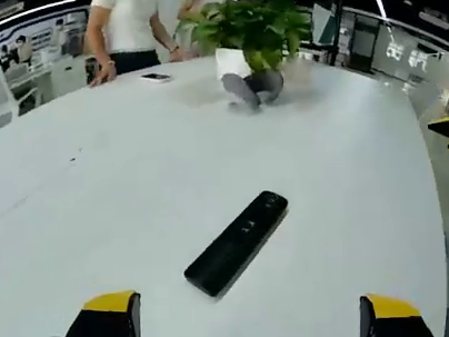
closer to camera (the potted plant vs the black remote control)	black remote control
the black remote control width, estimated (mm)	41
